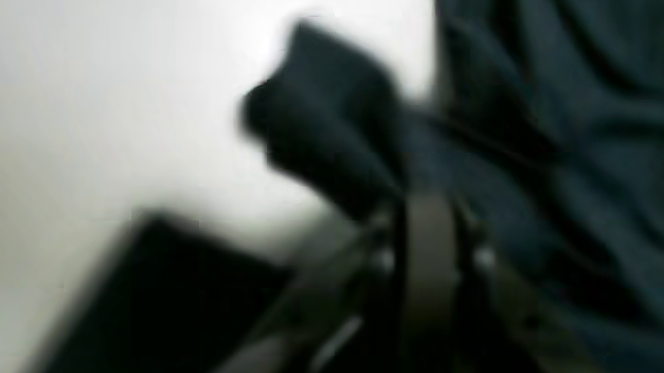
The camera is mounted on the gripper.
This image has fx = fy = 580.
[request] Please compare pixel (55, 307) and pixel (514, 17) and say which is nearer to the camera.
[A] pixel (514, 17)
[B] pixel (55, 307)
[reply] B
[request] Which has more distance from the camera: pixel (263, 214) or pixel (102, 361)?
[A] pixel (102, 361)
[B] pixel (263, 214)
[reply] B
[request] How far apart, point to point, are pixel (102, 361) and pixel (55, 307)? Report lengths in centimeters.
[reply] 1.9 centimetres.
